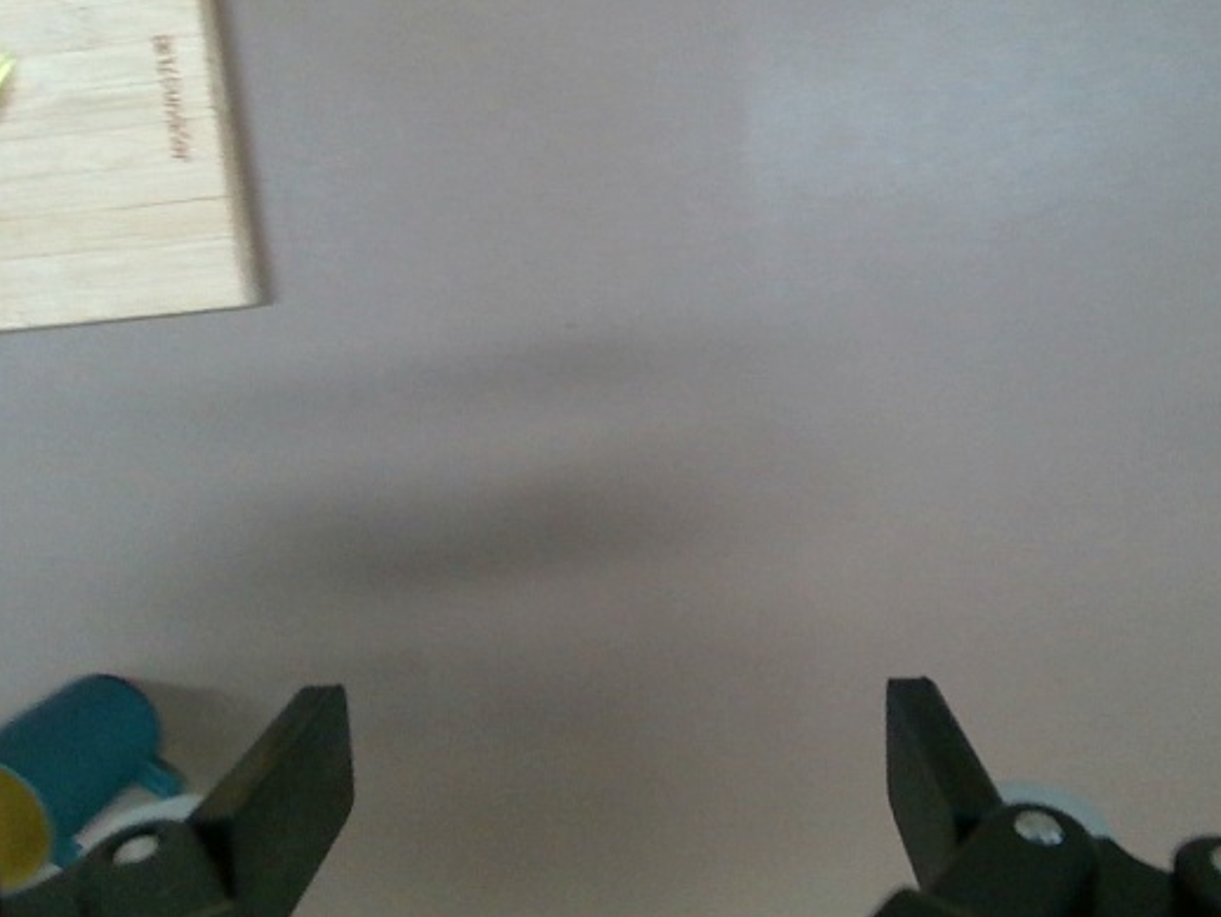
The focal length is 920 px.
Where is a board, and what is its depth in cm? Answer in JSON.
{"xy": [93, 206], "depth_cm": 52.5}
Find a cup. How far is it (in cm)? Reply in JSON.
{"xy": [8, 802], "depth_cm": 50.0}
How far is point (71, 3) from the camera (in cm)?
50.8
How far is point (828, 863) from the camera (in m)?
0.568
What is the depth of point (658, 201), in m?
0.516
